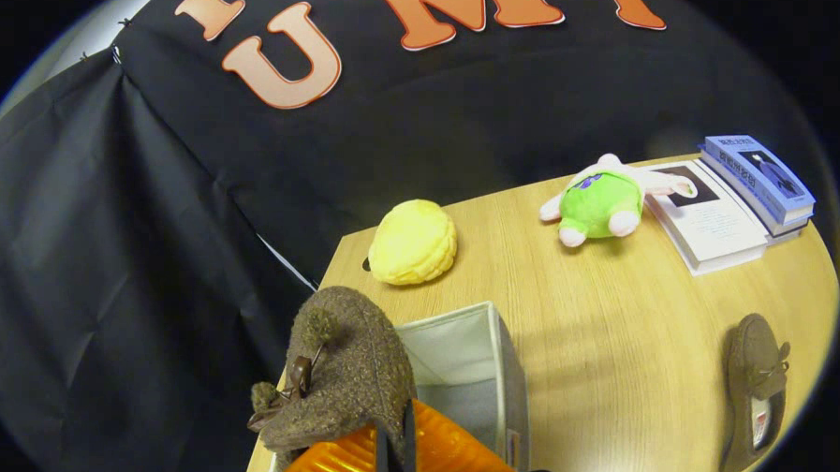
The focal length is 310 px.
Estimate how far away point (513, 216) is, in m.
0.540
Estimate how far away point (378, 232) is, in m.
0.525
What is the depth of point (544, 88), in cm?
46.1
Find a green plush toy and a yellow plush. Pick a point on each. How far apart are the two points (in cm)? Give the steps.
Green plush toy: at (595, 208), depth ≈ 34.3 cm
Yellow plush: at (411, 252), depth ≈ 47.4 cm
Difference across the image ≈ 25.2 cm
Depth difference = 47.4 - 34.3 = 13.1 cm
Total distance = √(difference across the image² + depth difference²) = √(25.2² + 13.1²) = 28.4 cm
